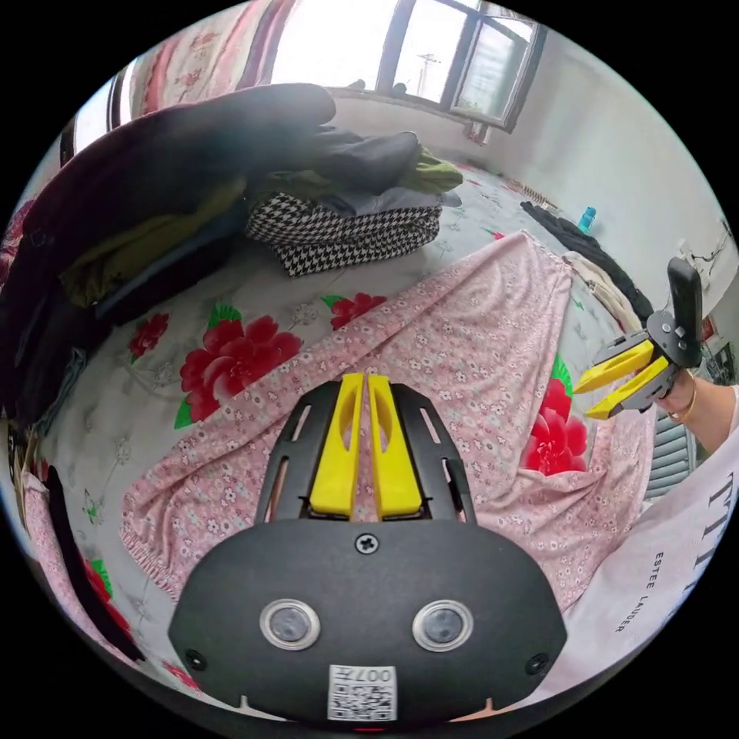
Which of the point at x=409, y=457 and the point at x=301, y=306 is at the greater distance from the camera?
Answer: The point at x=301, y=306.
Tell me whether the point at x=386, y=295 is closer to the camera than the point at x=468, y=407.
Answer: No.
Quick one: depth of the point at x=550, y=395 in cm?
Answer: 23.0 centimeters.
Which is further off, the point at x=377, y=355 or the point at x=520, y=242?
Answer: The point at x=520, y=242.
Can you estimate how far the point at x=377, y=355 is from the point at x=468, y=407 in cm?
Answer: 10.9 centimeters.
